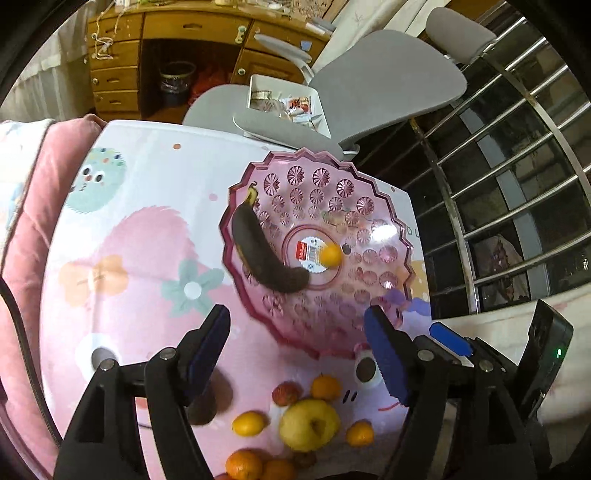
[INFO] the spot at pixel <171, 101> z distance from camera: 39.6 inches.
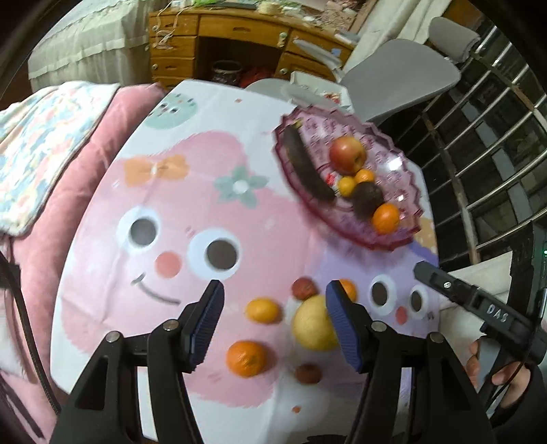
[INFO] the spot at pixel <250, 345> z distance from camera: 8.0 inches.
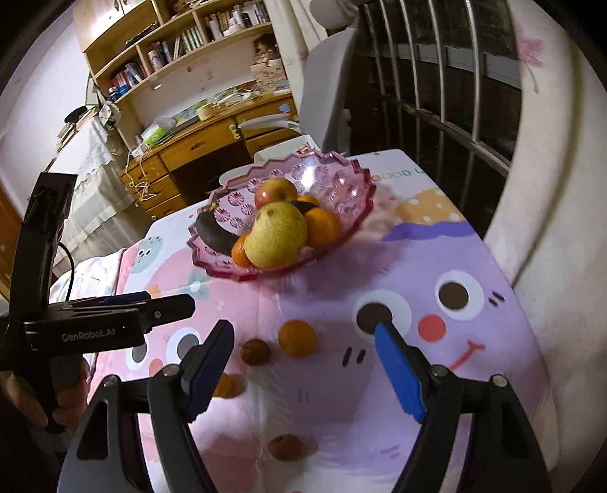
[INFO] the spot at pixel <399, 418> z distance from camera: 6.6 inches.
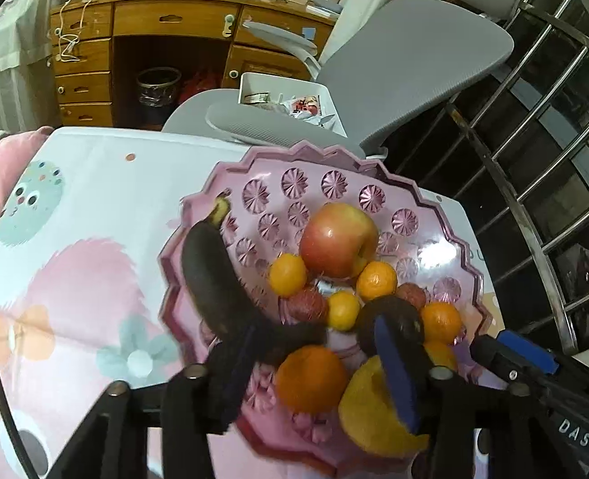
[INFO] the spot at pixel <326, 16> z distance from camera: 29.3 inches.
